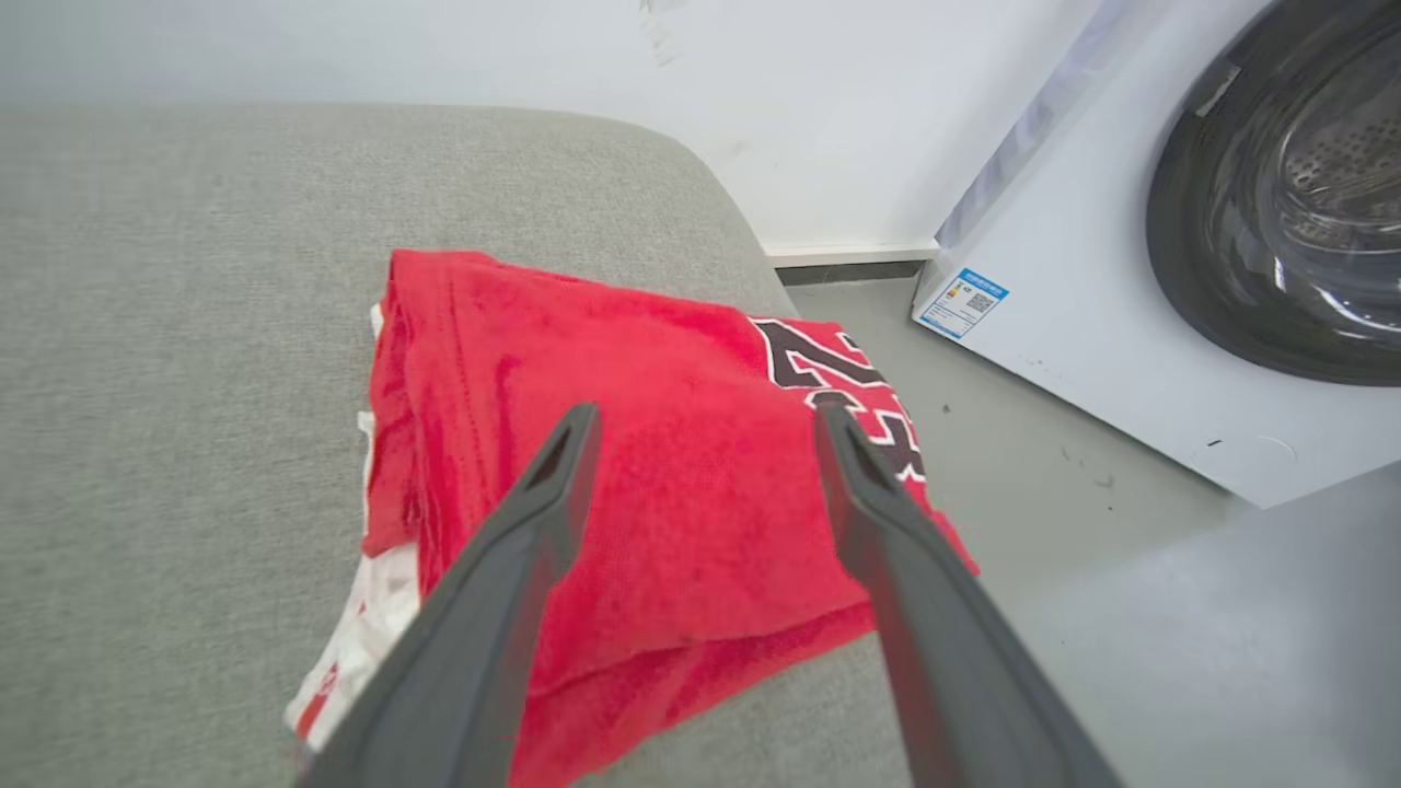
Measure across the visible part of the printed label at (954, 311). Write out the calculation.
Actual span ≈ 9.9 cm
Opposite edges: (937, 329), (987, 279)
Span in the image = √((987 - 937)² + (329 - 279)²) = 71 px
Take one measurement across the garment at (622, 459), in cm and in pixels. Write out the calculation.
Actual span ≈ 16.0 cm
Opposite edges: (525, 269), (740, 690)
Span in the image = √((740 - 525)² + (690 - 269)²) = 473 px
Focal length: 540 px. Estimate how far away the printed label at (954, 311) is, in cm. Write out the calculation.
Depth = focal length × actual span / span in the image = 540 × 9.9 / 71 = 75.3 cm
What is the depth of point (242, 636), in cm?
14.1
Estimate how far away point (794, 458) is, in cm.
18.6
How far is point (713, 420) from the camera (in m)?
0.182
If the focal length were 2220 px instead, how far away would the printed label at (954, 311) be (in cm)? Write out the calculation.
Depth = focal length × actual span / span in the image = 2220 × 9.9 / 71 = 309.5 cm
